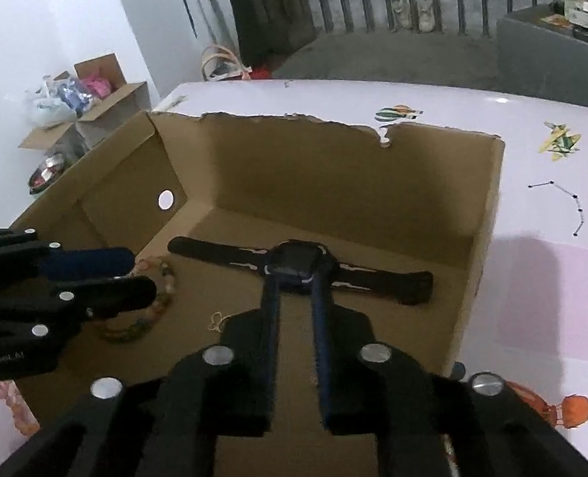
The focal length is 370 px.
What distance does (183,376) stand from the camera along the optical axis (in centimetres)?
7.2

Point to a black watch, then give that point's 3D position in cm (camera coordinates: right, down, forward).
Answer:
[296, 261], at (0.2, 1.7, 26.7)

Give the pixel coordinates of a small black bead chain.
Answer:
[575, 196]

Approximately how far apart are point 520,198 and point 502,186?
0.84 inches

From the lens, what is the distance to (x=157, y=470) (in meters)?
0.049

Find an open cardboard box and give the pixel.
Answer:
(481, 231)

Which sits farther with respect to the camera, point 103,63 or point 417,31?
point 417,31

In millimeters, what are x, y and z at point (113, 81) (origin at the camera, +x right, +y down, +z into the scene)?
(-721, -608, 1229)

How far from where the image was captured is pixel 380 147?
20.4cm

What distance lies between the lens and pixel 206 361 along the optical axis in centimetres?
7.7

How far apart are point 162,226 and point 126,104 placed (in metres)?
1.134

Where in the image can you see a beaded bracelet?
(167, 284)

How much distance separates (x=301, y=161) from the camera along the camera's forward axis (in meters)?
0.247

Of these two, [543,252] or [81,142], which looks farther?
[81,142]

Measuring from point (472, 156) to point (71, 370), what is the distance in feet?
1.060

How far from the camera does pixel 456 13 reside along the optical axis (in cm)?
162.4

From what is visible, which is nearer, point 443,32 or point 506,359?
point 506,359

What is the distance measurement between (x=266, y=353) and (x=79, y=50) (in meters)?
1.651

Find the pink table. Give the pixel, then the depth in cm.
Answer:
(563, 254), 22.1 cm

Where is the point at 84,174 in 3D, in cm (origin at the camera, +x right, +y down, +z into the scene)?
(-17.5, -4.9, 26.6)

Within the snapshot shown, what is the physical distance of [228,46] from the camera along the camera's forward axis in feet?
4.279

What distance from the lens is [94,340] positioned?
0.885 feet
